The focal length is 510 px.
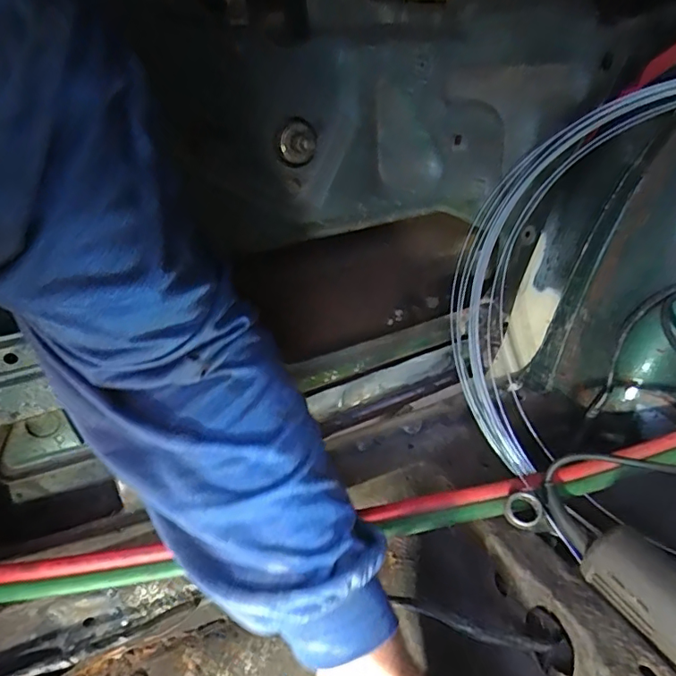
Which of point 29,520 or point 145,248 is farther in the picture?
point 29,520

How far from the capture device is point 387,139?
0.465 metres

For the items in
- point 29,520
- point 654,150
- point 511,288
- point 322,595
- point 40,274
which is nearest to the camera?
point 40,274

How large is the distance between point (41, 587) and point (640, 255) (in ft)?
2.013

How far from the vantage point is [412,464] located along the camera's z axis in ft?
1.710

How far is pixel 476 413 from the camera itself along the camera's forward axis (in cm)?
49.2

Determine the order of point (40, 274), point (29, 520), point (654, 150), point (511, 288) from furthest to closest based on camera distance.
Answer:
point (511, 288) > point (654, 150) > point (29, 520) > point (40, 274)

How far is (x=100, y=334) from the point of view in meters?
0.265

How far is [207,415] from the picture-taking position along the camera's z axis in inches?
12.06

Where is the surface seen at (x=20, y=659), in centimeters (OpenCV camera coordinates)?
(-26.0, 26.3, 41.6)

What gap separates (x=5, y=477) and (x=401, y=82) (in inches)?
19.21

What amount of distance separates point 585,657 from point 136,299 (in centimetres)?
35.7

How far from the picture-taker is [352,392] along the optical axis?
1.778 ft

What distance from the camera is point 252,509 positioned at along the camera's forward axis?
302 mm

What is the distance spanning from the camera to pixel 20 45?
0.172 metres

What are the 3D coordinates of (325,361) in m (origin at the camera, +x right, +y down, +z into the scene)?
(-0.013, 0.024, 0.511)

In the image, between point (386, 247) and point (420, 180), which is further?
point (386, 247)

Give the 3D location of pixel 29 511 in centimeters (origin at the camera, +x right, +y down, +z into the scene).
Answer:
(-27.9, 15.7, 46.0)

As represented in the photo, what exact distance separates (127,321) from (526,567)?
33.4cm

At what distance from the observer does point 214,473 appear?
0.306m

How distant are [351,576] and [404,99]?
1.270 feet

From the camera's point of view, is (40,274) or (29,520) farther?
(29,520)

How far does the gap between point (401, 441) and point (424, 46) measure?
1.246ft
